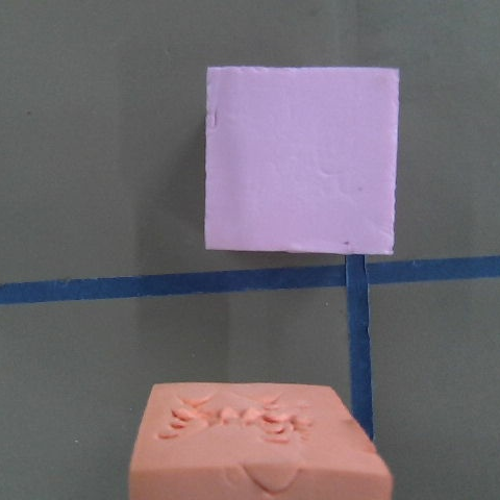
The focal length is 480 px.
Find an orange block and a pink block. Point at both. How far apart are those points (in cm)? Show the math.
Orange block: at (215, 442), depth ~ 12.1 cm
Pink block: at (302, 138), depth ~ 15.8 cm
Offset in the image plane ~ 8.9 cm
Depth offset = 15.8 - 12.1 = 3.7 cm
Distance = sqrt(offset in the image plane**2 + depth offset**2) = sqrt(8.9**2 + 3.7**2) = 9.6 cm
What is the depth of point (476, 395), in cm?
22.1
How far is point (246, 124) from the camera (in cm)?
15.8
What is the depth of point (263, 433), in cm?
12.4
